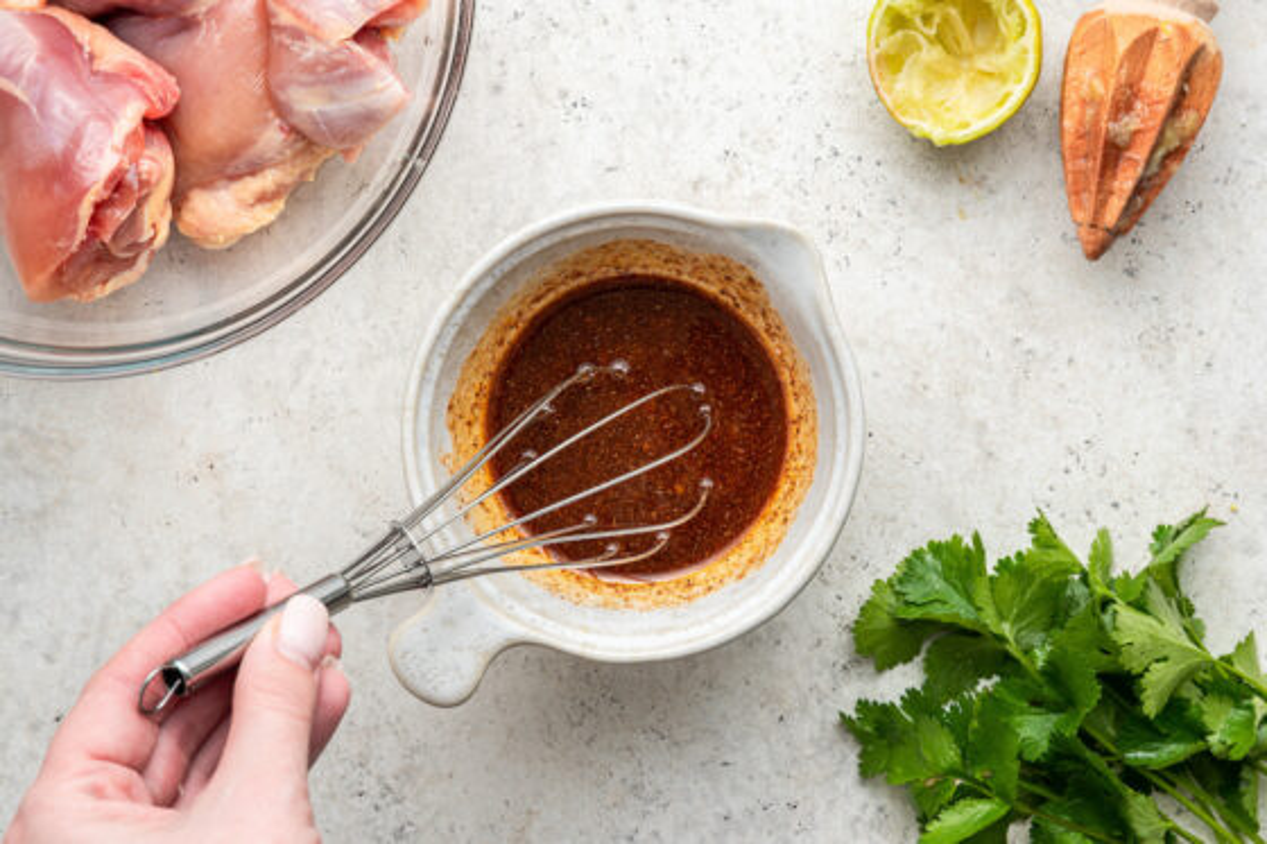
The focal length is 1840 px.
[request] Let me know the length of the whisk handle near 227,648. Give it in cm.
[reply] 6.5 centimeters.
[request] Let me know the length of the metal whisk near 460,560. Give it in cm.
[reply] 18.4 centimeters.
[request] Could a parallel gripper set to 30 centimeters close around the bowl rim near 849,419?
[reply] Yes.
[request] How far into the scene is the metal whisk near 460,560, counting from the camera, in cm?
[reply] 56.4 centimeters.
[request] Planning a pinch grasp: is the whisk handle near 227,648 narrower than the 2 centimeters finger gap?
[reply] Yes.
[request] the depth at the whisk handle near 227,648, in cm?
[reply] 49.7 centimeters.
